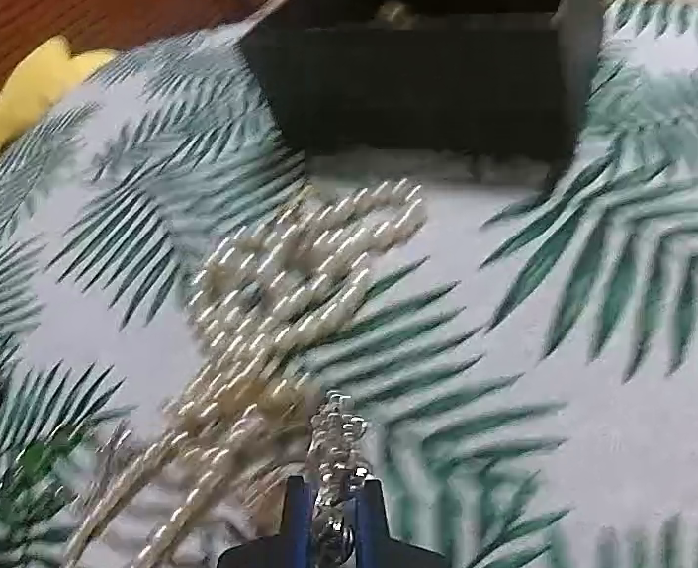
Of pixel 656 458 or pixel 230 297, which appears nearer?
pixel 656 458

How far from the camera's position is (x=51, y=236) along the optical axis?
0.947ft

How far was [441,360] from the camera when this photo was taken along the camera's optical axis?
0.165 meters

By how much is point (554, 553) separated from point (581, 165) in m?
0.138

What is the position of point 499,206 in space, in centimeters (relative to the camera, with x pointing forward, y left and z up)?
(20.2, -5.1, 2.7)

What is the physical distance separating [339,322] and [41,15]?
1050mm

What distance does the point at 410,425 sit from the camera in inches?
6.06

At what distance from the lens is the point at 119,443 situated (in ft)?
0.585

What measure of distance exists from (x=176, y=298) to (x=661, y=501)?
0.572ft

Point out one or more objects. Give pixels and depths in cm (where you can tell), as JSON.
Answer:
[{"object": "silver chain", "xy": [333, 448]}, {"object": "black box", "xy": [435, 76], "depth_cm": 20.3}]

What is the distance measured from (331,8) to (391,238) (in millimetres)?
145

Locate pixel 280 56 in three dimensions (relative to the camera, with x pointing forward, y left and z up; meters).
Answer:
(0.225, 0.026, 0.089)

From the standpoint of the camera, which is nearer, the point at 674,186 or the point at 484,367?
the point at 484,367

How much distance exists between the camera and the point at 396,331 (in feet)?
0.582

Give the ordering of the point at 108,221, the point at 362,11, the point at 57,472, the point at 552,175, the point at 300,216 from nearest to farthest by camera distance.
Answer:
1. the point at 57,472
2. the point at 552,175
3. the point at 300,216
4. the point at 108,221
5. the point at 362,11

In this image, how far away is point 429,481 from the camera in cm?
14.2

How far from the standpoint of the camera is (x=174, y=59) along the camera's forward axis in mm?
422

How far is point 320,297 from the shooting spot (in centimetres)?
19.1
